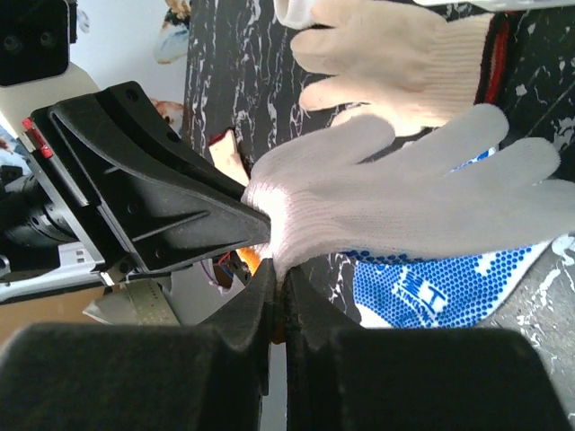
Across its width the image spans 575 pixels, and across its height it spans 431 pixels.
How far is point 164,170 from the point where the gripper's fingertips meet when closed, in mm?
81

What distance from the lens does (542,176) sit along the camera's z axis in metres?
0.203

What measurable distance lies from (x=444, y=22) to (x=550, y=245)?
17.1 cm

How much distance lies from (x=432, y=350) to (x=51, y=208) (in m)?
0.235

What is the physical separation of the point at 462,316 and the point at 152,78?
0.700 meters

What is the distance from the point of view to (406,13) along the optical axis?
0.903 feet

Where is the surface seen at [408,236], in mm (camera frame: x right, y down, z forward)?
(49, 7, 143)

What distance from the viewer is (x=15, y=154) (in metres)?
0.629

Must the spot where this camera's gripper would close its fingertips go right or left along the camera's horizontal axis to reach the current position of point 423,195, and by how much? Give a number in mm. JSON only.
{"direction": "right", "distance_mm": 64}

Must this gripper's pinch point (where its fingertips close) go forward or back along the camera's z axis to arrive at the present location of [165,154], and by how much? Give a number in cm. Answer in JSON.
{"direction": "forward", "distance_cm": 4.1}

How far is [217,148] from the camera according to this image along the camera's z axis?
0.567 meters

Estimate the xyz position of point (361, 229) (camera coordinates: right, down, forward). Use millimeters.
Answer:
(29, 4, 141)

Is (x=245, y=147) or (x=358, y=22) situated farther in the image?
(x=245, y=147)

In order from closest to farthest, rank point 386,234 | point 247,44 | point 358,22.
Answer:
1. point 386,234
2. point 358,22
3. point 247,44

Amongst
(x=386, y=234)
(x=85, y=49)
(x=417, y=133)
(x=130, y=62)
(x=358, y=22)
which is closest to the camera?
(x=386, y=234)

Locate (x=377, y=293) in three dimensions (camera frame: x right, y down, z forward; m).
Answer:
(0.083, 0.069, 0.327)

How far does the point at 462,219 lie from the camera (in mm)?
156

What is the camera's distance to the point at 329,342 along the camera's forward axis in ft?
0.110

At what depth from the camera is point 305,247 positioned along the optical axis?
0.440 ft

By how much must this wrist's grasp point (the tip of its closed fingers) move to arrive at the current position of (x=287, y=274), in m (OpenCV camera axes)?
(0.002, -0.001, -0.027)

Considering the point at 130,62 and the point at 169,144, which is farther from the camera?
the point at 130,62

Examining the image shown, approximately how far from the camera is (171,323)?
83.4cm

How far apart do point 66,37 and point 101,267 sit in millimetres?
125

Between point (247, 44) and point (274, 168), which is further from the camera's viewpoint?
point (247, 44)

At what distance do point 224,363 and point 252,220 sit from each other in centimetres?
13.4

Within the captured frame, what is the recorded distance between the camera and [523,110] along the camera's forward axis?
224mm

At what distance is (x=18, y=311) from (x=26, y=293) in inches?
1.95
